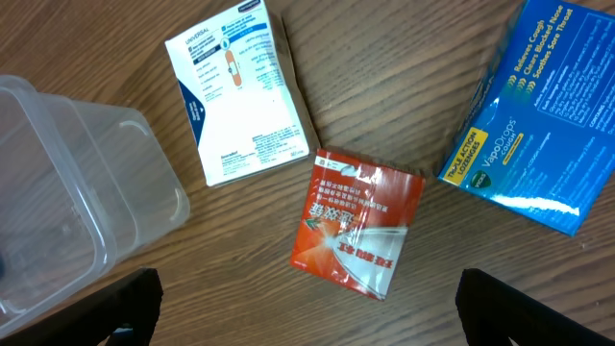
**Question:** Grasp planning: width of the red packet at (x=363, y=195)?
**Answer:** 6.8 cm

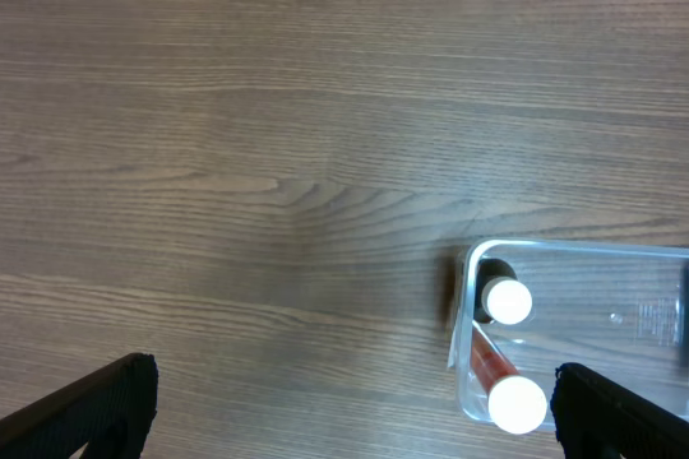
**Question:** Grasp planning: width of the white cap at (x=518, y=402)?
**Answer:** 3.5 cm

